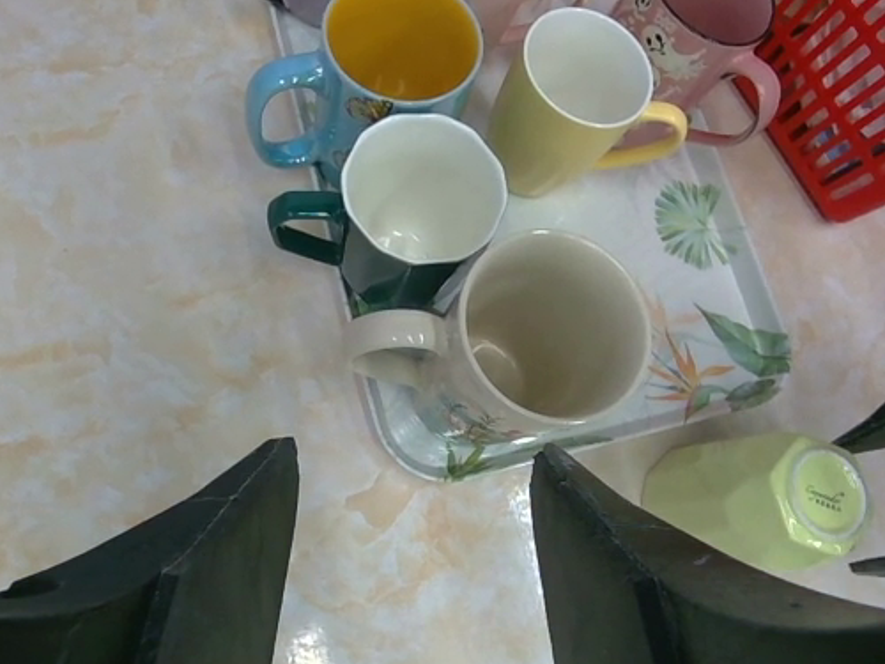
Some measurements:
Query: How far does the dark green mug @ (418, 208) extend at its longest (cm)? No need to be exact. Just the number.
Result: 11
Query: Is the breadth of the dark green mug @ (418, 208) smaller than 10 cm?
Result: yes
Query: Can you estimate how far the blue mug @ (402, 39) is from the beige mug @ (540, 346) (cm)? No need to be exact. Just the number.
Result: 19
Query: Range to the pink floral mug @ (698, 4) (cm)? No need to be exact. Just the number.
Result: 41
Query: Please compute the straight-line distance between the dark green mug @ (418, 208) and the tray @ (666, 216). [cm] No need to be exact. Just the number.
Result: 23
